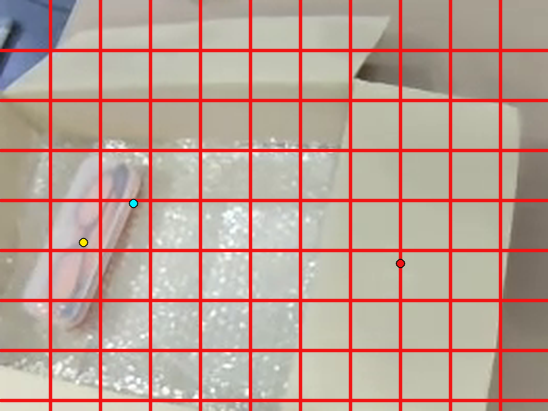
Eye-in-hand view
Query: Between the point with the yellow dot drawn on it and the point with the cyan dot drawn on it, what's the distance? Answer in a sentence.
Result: The 3D distance between the point with the yellow dot drawn on it and the point with the cyan dot drawn on it comes to 57 millimetres.
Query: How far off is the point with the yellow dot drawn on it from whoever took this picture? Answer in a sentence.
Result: The depth of the point with the yellow dot drawn on it is 647 millimetres.
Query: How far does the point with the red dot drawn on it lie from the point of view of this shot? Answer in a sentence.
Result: Looking through the camera, the point with the red dot drawn on it is about 469 millimetres away.
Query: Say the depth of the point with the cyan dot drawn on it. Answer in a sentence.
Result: The distance from the camera to the point with the cyan dot drawn on it is 664 millimetres.
